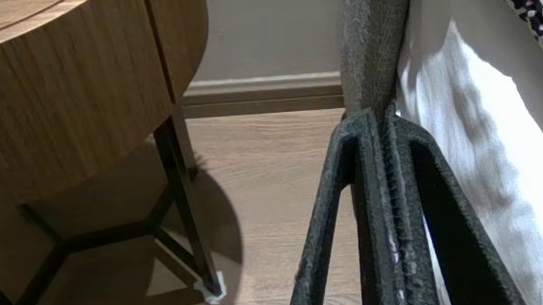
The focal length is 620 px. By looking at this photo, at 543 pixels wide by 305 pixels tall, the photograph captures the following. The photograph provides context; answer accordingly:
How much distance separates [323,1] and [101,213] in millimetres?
491

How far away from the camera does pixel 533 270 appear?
0.321 metres

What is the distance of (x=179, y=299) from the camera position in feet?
2.929

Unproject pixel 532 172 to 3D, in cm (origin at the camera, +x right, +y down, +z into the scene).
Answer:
(14.4, 1.1, 33.1)

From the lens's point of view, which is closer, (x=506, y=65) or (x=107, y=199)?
(x=506, y=65)

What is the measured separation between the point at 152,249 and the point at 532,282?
707 mm

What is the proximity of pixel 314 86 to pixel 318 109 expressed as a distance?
4.5cm

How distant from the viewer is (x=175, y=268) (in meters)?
0.925

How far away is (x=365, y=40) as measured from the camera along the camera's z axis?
2.402 feet

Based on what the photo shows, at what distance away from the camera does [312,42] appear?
1.081 m

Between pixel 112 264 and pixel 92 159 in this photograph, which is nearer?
pixel 92 159

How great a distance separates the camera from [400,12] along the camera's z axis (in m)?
0.658

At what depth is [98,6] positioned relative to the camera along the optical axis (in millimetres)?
456

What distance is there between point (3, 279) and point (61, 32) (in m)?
0.614

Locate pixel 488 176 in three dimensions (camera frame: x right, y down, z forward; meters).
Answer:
(0.134, 0.015, 0.373)

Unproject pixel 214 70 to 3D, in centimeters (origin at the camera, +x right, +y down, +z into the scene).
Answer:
(-10.2, -14.8, 111.7)

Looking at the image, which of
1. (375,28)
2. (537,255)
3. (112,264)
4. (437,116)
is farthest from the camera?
(112,264)

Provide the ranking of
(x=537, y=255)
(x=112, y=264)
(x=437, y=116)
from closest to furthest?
(x=537, y=255) < (x=437, y=116) < (x=112, y=264)

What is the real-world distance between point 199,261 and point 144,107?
381mm

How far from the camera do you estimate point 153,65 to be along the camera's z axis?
0.538m

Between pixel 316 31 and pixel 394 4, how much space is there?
0.424 m

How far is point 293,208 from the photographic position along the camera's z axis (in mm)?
971
